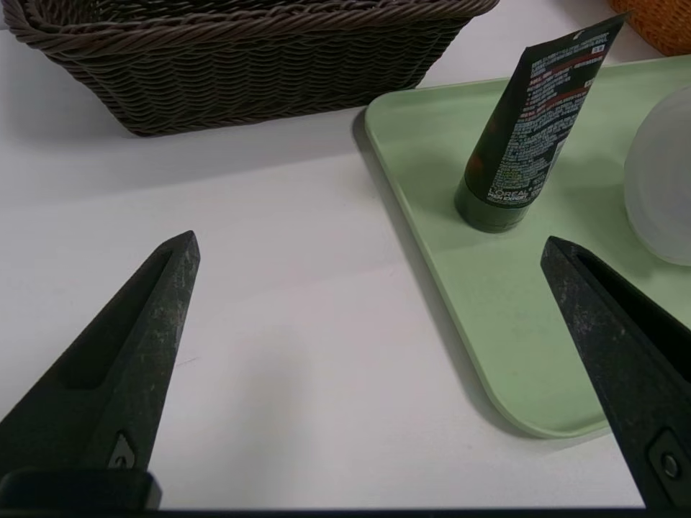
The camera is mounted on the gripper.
Query: How distant is pixel (145, 211) from pixel (659, 403)? (in centimetres)
Result: roughly 29.0 centimetres
Query: How distant is pixel (401, 31) from pixel (314, 66)? (in centimetres)
Result: roughly 6.0 centimetres
Query: How distant is pixel (481, 354) from pixel (49, 96)? (in centimetres)
Result: roughly 36.4 centimetres
Query: At what distance from the camera does pixel (401, 31) appear? (in centimetres)
Result: roughly 29.5 centimetres
Query: Estimate depth: pixel (659, 403). (in centimetres)
Result: roughly 7.9 centimetres
Query: depth of pixel (145, 211)
(in centimetres)
Result: roughly 29.7 centimetres
